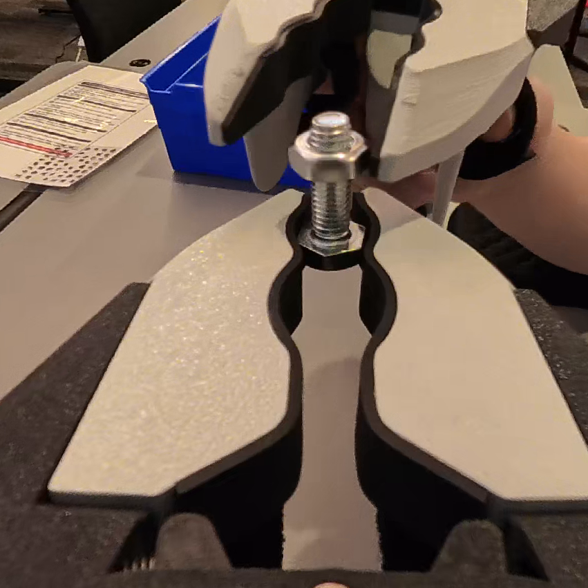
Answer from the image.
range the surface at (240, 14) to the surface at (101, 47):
1.17 m
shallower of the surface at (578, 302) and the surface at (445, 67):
The surface at (445, 67)
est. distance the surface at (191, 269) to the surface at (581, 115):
0.73 m
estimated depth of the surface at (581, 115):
0.67 m
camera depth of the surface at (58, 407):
0.08 m
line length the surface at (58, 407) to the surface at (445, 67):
0.09 m
